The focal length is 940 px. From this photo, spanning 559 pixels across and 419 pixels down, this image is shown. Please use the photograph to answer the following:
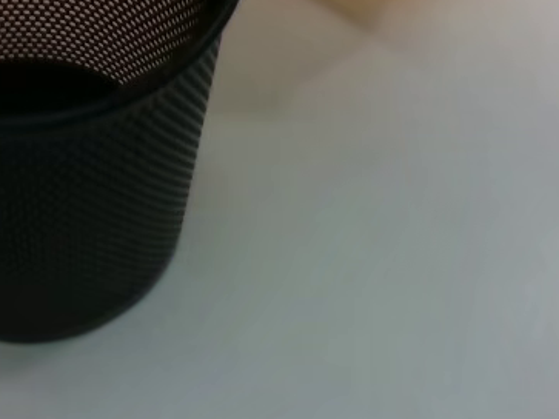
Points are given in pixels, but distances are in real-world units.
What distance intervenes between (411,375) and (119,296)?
78 millimetres

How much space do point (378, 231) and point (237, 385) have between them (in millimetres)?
60

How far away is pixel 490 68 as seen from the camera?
293mm

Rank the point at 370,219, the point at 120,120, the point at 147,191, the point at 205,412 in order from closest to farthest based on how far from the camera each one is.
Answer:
the point at 120,120, the point at 147,191, the point at 205,412, the point at 370,219

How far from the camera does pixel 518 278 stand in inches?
10.31

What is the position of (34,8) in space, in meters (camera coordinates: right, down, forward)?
(-0.061, -0.051, 0.235)

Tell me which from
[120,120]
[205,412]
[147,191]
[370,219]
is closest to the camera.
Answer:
[120,120]

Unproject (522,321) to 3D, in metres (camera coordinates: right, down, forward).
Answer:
(0.064, 0.030, 0.256)

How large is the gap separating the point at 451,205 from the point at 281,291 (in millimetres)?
57

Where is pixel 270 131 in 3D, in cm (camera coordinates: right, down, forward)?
(-0.3, -2.2, 27.0)

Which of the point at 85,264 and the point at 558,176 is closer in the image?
the point at 85,264

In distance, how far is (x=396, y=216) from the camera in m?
0.264

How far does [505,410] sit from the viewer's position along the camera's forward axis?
0.799ft

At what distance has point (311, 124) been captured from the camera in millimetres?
274

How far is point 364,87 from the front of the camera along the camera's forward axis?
0.282 meters

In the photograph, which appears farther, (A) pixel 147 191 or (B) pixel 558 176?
(B) pixel 558 176

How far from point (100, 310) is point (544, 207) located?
12.9 cm

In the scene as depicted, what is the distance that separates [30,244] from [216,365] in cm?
6.9

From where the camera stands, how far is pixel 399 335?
248mm

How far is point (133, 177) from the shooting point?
180mm

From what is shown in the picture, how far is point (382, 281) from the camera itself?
0.254 m

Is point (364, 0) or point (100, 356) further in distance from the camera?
point (364, 0)

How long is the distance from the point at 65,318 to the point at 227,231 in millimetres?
54
